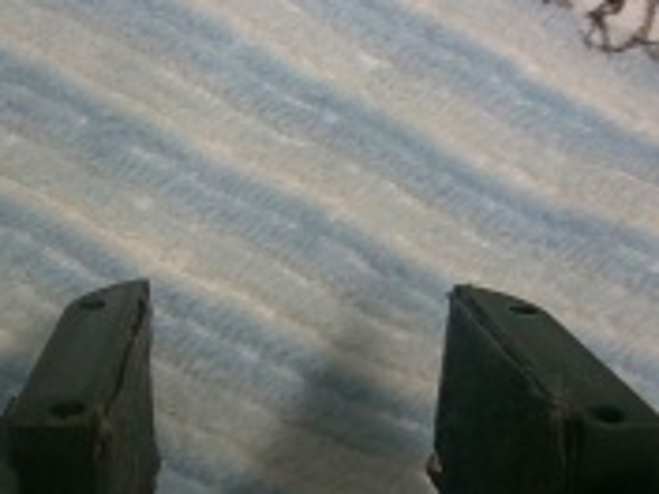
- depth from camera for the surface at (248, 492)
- 10.2 cm
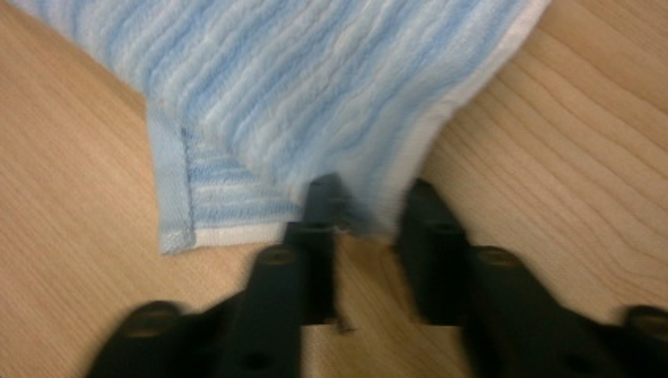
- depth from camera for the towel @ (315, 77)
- 12.0 cm
